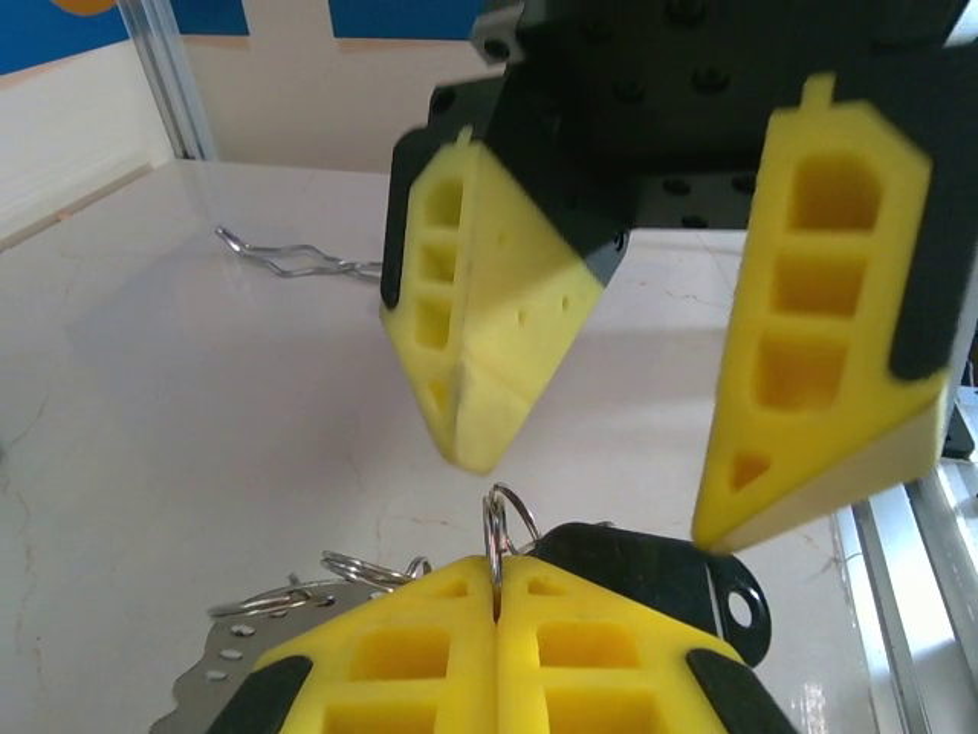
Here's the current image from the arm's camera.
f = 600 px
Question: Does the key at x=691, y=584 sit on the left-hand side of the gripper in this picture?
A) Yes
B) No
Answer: B)

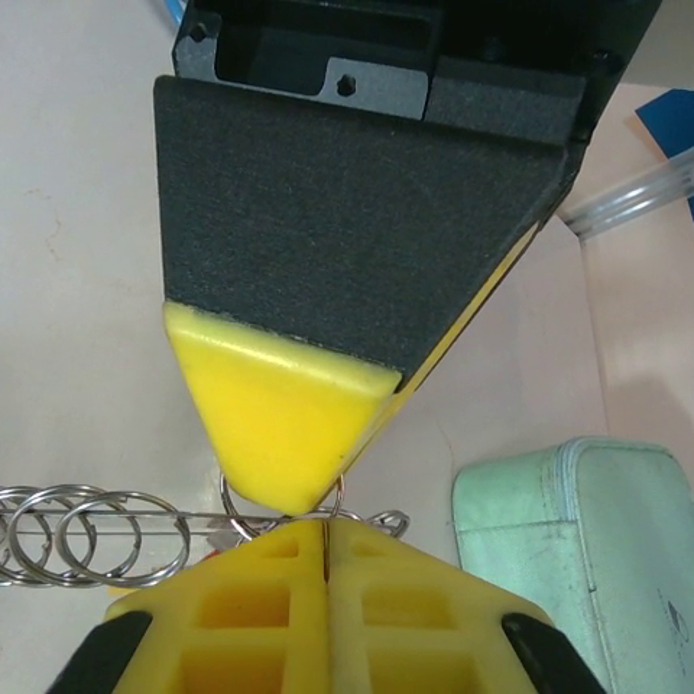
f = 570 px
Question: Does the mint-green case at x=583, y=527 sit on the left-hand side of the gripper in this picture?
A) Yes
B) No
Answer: B)

